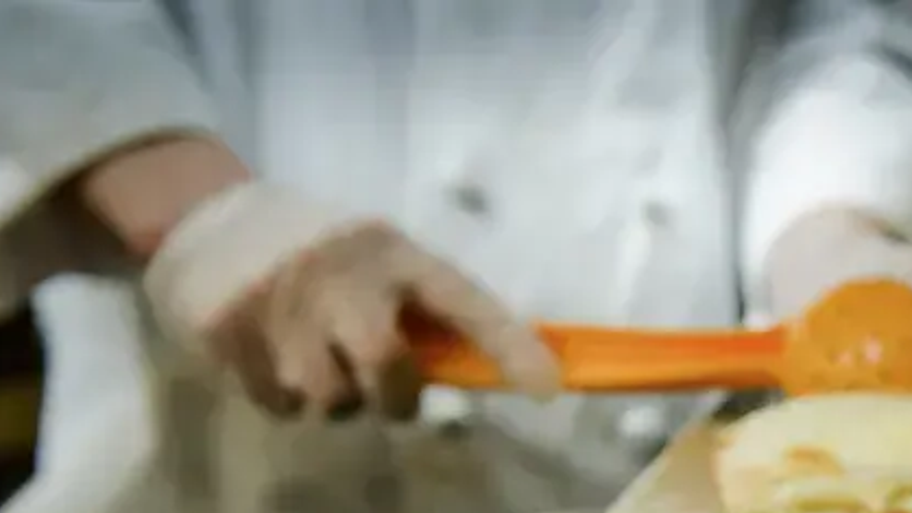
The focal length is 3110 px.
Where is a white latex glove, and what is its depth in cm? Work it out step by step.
Position in the image: (319, 302)
Opposite edges: (153, 258), (555, 367)
Apparent span = sqrt((555 - 153)**2 + (367 - 258)**2) = 417 px
Actual span ~ 18.7 cm
Distance = focal length * actual span / apparent span = 3110 * 18.7 / 417 = 139.5 cm
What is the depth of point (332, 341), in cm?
139.3
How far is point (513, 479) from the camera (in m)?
1.900
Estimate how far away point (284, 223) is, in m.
1.397
